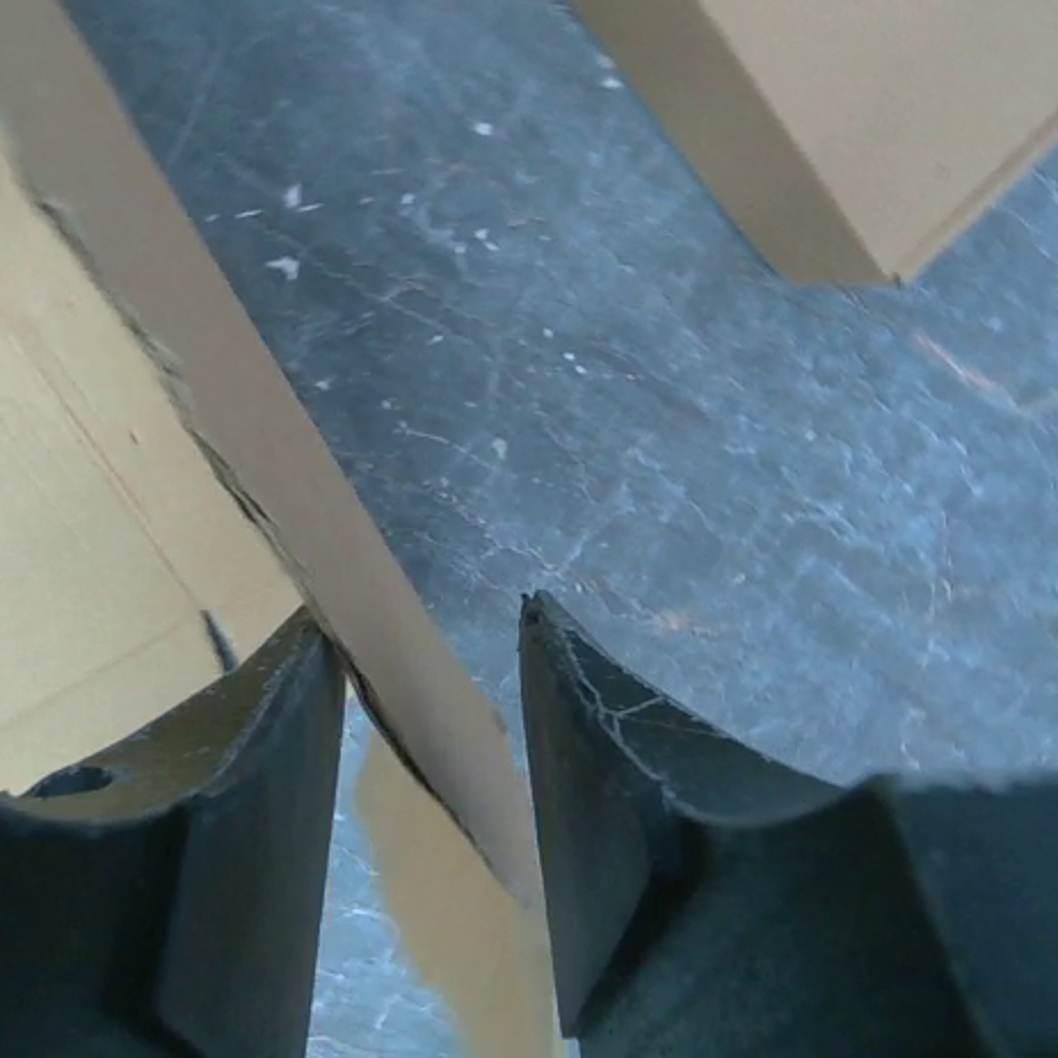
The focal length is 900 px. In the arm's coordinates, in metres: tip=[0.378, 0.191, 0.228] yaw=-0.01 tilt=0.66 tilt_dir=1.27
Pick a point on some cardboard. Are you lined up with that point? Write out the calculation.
Cardboard: pixel (858, 108)
Where the gripper would land, going straight down: (313, 418)
Offset right in the picture: about 0.177 m
Offset up in the picture: about 0.110 m
Picture right, in the arm's axes = (cos(yaw), sin(yaw)) = (cos(-0.01), sin(-0.01)) = (1.000, -0.010)
Picture up, in the arm's axes = (-sin(yaw), cos(yaw)) = (0.010, 1.000)
Move = offset right * picture right + offset up * picture up = 0.177 * (1.000, -0.010) + 0.110 * (0.010, 1.000) = (0.178, 0.108) m
New position = tip + move = (0.378, 0.191) + (0.178, 0.108) = (0.556, 0.299) m
Distance to move = sqrt(0.178^2 + 0.108^2) = 0.208 m
Lined up (within 0.02 m)? 0.208 >= 0.02, so no
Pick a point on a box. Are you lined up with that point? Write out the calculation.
Box: pixel (3, 407)
Where the gripper would land, going straight down: (313, 418)
Offset right in the picture: about -0.112 m
Offset up in the picture: about 0.007 m
Picture right, in the arm's axes = (cos(yaw), sin(yaw)) = (cos(-0.01), sin(-0.01)) = (1.000, -0.010)
Picture up, in the arm's axes = (-sin(yaw), cos(yaw)) = (0.010, 1.000)
Move = offset right * picture right + offset up * picture up = -0.112 * (1.000, -0.010) + 0.007 * (0.010, 1.000) = (-0.112, 0.008) m
New position = tip + move = (0.378, 0.191) + (-0.112, 0.008) = (0.266, 0.199) m
Distance to move = sqrt((-0.112)^2 + 0.008^2) = 0.112 m
Lined up (within 0.02 m)? 0.112 >= 0.02, so no
